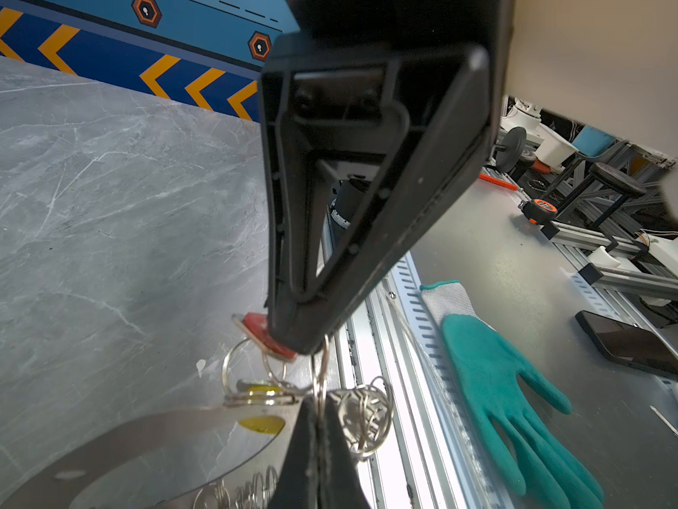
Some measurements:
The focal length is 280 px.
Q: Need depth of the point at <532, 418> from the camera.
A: 29.6 cm
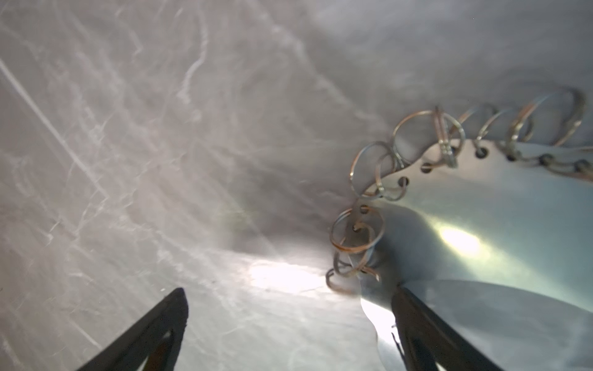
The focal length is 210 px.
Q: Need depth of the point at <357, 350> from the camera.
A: 10.6 cm
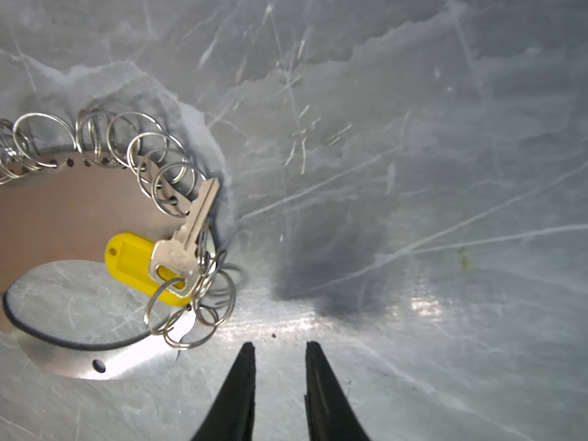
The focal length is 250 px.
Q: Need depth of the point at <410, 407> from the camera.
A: 11.8 cm
